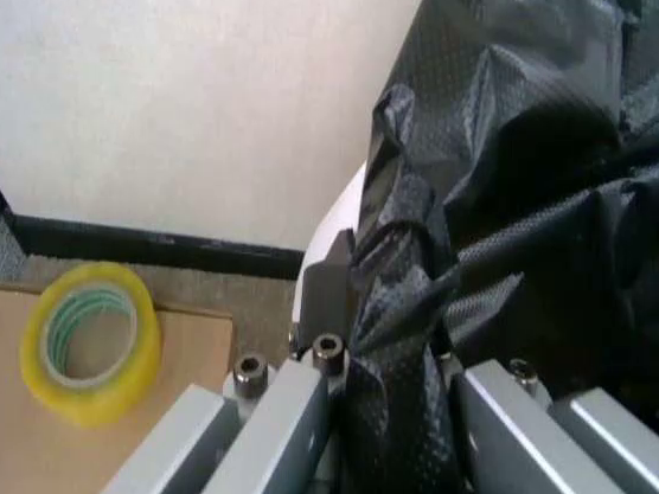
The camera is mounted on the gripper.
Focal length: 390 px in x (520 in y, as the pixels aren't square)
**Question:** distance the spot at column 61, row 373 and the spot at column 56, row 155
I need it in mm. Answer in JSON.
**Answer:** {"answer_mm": 176}

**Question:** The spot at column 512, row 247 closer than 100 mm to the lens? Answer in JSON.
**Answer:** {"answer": false}

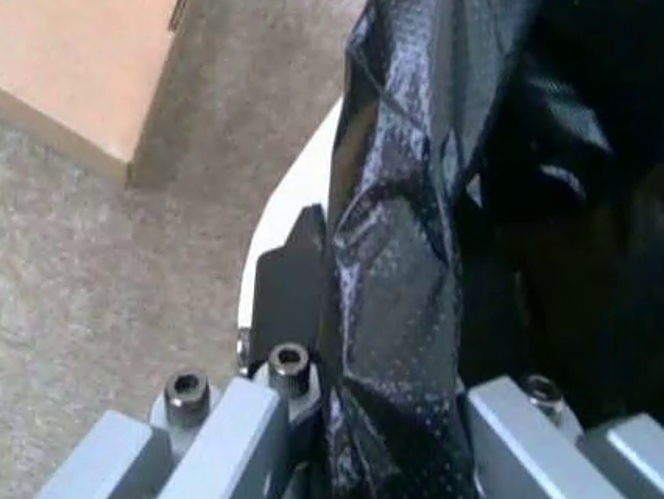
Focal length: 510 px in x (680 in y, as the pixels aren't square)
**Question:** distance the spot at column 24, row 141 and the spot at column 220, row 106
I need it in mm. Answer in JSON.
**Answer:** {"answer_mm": 127}

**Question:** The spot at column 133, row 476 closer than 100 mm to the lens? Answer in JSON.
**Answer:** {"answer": true}

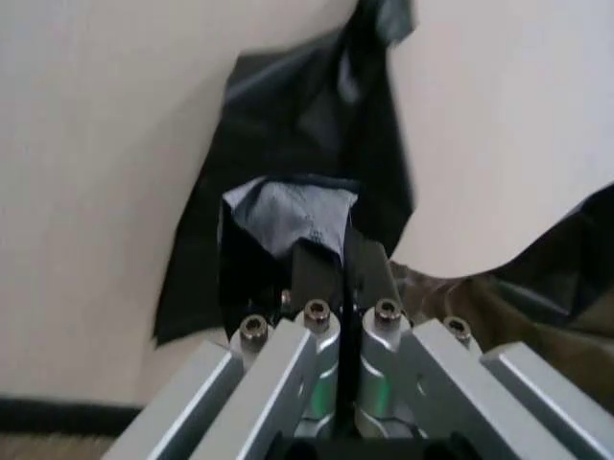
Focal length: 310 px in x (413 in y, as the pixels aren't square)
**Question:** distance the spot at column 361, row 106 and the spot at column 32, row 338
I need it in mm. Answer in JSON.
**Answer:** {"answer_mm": 463}

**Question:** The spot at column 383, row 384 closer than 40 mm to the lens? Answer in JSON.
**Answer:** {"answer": false}

